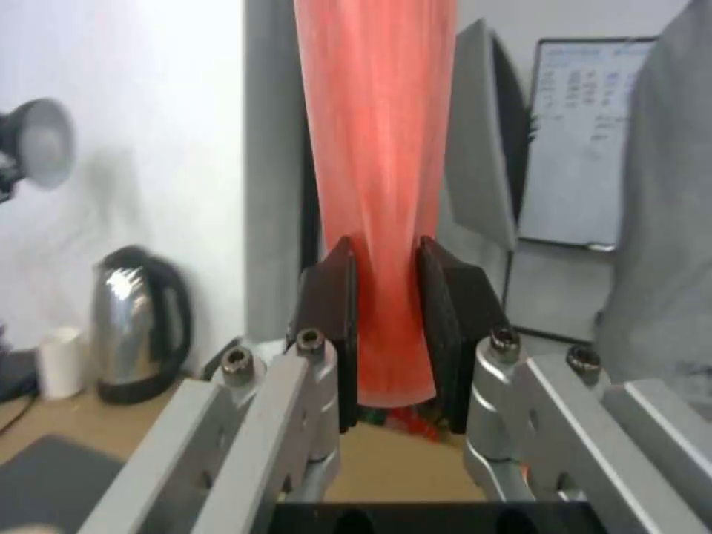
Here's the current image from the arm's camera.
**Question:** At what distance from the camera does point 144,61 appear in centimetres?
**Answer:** 75.0

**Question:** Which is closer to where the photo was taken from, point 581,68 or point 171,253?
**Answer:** point 171,253

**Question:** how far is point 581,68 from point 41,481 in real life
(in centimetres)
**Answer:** 262.0

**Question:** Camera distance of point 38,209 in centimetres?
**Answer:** 89.9

